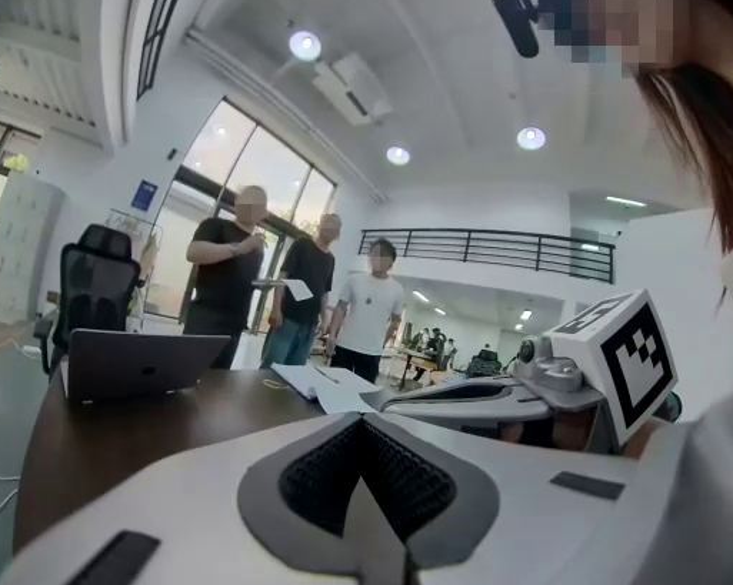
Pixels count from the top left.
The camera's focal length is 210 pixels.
the surface at (440, 244) z distance from camera: 484 cm
the surface at (285, 160) to the surface at (287, 183) straight line: 53 cm
which nearer the surface at (355, 163) or the surface at (530, 164): the surface at (530, 164)
3D distance between the surface at (250, 157) and the surface at (359, 216): 324 cm
the surface at (359, 216) camera distance: 606 cm
the surface at (287, 183) depth from viewpoint: 438 cm
the surface at (285, 160) depth from viewpoint: 422 cm
the surface at (440, 244) ↔ the surface at (530, 164) distance: 288 cm
